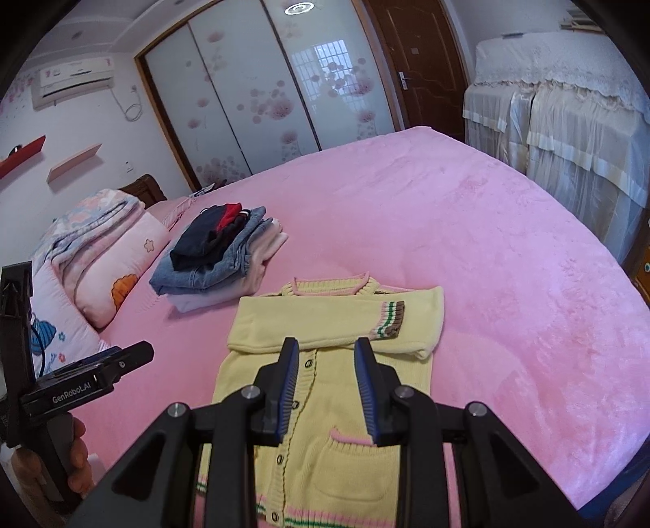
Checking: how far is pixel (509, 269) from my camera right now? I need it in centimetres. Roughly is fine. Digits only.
32
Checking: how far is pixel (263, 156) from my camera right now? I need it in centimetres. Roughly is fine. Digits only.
204
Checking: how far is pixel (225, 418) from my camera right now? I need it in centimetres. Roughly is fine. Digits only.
7
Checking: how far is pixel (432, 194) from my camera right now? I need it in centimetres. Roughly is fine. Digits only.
58
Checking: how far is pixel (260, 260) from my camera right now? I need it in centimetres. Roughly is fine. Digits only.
55
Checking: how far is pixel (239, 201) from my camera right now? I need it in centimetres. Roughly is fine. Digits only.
113
